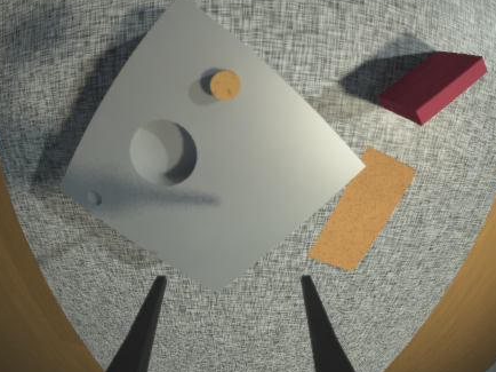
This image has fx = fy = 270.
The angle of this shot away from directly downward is 26 degrees.
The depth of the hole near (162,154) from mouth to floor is 1.5 centimeters.
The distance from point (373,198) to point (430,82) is 12.2 centimeters.
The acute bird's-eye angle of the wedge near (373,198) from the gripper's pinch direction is 70 degrees.
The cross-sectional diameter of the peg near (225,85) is 1.5 centimeters.
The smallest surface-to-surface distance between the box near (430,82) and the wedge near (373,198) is 3.7 centimeters.
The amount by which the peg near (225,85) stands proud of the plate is 0.9 centimeters.
